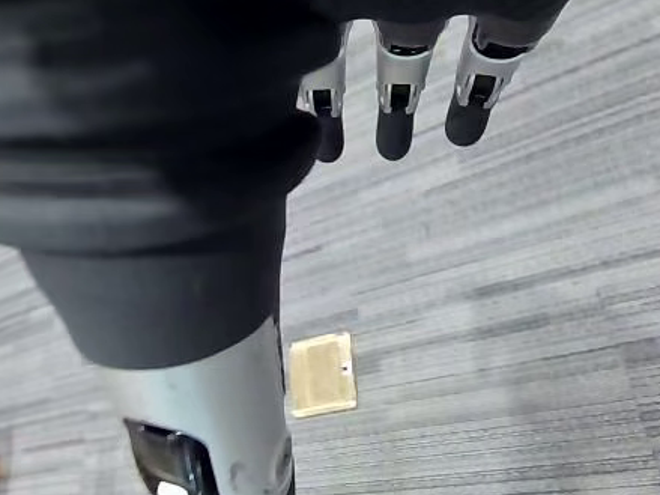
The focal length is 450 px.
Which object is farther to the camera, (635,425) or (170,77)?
(635,425)

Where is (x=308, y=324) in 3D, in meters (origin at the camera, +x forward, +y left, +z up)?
(0.767, 0.035, -0.128)

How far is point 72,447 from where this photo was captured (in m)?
0.998

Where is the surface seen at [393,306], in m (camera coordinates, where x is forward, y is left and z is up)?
(0.693, -0.097, -0.089)

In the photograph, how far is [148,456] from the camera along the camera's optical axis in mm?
66

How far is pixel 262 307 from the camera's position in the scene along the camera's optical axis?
0.063 m

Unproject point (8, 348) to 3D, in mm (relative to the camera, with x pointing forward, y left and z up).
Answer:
(1238, 851, -265)

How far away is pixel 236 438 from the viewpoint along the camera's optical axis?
2.65 inches

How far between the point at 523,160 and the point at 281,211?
66.1 centimetres

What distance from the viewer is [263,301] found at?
0.063 metres

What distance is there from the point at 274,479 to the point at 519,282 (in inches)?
23.30

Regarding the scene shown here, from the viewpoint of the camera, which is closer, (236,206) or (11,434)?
(236,206)

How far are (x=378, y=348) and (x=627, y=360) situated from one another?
322mm

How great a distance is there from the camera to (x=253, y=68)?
4.7 cm

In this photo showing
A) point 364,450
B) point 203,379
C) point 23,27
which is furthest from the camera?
point 364,450

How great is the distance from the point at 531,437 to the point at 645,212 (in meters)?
0.314

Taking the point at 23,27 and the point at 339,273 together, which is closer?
the point at 23,27

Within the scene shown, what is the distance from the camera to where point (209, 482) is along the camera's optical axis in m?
0.068

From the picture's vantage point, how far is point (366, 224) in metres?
0.756

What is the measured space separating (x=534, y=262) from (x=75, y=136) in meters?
0.635

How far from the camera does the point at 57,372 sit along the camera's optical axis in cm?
109.5

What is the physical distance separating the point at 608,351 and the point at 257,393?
595mm

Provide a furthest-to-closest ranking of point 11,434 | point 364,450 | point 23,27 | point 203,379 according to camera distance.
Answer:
point 11,434
point 364,450
point 203,379
point 23,27
